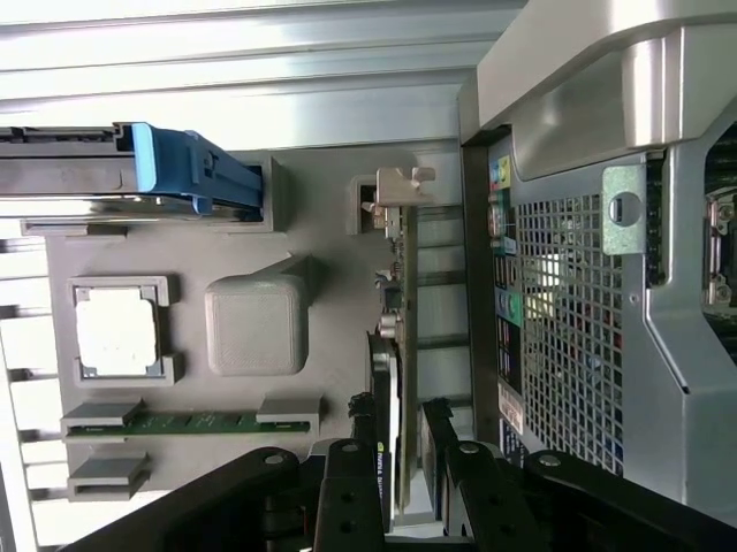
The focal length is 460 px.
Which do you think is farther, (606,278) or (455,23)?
(455,23)

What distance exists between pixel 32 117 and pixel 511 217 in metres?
0.280

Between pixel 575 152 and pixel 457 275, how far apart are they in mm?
124

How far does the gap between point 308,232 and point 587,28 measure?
7.17 inches

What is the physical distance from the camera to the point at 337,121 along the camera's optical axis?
266 millimetres

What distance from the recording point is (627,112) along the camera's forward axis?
118 millimetres

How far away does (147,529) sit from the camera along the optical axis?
7.6cm

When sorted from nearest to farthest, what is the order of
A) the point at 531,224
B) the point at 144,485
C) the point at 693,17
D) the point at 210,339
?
the point at 693,17 → the point at 210,339 → the point at 531,224 → the point at 144,485

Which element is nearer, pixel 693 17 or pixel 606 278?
pixel 693 17

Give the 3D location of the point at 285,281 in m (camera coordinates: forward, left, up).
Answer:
(0.134, 0.024, 0.000)

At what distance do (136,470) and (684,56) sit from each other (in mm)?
316

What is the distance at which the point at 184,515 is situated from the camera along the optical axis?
8.0 cm

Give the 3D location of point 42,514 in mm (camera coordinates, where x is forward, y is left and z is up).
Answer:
(293, 213, -153)

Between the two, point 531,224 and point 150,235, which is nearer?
point 531,224

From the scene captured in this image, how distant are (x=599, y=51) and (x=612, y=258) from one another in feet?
0.196

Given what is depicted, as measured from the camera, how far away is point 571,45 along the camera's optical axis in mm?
125

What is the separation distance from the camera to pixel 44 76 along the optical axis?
0.261 meters

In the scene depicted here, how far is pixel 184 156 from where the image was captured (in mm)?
118

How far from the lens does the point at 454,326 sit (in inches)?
11.12

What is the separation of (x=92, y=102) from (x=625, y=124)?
279mm

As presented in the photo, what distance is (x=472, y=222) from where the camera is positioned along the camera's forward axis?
257mm

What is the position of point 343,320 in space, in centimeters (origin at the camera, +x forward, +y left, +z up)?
(27.5, 1.4, -2.3)

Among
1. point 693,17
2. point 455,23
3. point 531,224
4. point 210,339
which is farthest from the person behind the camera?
point 455,23
